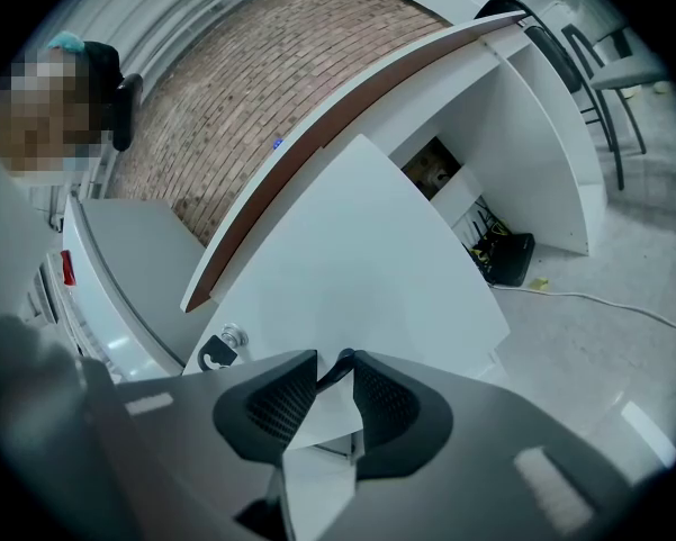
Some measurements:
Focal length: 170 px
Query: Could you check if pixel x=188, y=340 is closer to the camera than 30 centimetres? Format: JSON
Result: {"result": false}
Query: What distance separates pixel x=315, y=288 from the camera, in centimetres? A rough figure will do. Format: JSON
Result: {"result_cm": 11}
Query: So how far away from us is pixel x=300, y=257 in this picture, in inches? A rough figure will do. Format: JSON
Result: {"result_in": 4}
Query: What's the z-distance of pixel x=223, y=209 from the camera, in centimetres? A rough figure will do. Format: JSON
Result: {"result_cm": 74}
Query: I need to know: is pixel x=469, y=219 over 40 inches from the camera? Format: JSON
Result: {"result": false}
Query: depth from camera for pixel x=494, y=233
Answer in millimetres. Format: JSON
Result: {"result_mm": 655}
